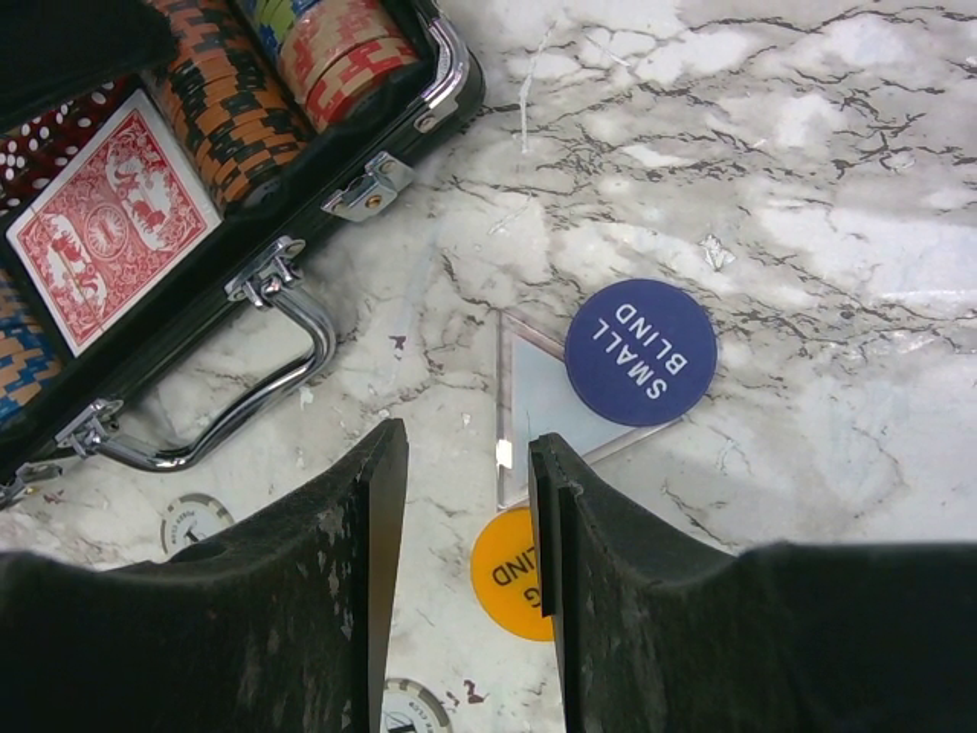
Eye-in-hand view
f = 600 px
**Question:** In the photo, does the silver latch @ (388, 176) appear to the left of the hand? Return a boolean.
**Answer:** true

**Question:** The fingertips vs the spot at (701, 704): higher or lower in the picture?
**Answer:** higher

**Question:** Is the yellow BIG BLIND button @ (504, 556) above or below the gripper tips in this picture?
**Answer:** below

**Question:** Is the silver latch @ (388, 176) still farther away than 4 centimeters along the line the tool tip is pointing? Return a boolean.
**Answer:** true

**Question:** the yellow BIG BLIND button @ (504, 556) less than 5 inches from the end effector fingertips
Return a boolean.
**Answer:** true

